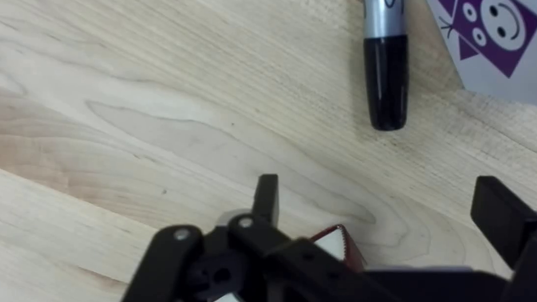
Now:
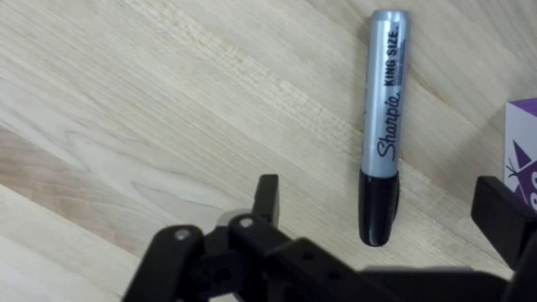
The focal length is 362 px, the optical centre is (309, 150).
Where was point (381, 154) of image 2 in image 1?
[388, 5]
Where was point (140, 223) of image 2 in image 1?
[102, 159]
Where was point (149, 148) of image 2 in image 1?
[105, 50]
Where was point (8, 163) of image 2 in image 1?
out of view
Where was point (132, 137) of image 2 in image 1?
[81, 37]
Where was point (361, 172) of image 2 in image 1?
[367, 39]
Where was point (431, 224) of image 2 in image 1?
[444, 107]
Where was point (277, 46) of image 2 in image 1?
out of view
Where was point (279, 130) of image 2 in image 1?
[263, 7]
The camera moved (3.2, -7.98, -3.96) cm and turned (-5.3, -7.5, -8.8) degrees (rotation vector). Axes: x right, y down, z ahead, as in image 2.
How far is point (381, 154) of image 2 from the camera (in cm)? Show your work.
In image 1: (388, 5)
Lens distortion: small
Without the rotation = (388, 5) rotated by (5.3, 7.5, 8.8) degrees = (470, -24)
Parallax in y = -24 − 154 = -178 px
Pixels from centre = -24 − 150 = -174 px
Depth = (focal length × move down − pixels from centre × move ahead) ÷ parallax = (362 × (-7.98) − (-174) × (-3.96)) ÷ (-178) = (-2888.76 − 689.04) ÷ (-178) = -3577.8 ÷ (-178) = 20.1 cm
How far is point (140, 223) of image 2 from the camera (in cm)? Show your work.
In image 1: (102, 159)
Lens distortion: small
Without the rotation = (102, 159) rotated by (5.3, 7.5, 8.8) degrees = (163, 100)
Parallax in y = 100 − 223 = -123 px
Pixels from centre = 100 − 150 = -50 px
Depth = (focal length × move down − pixels from centre × move ahead) ÷ parallax = (362 × (-7.98) − (-50) × (-3.96)) ÷ (-123) = (-2888.76 − 198) ÷ (-123) = -3086.76 ÷ (-123) = 25.1 cm
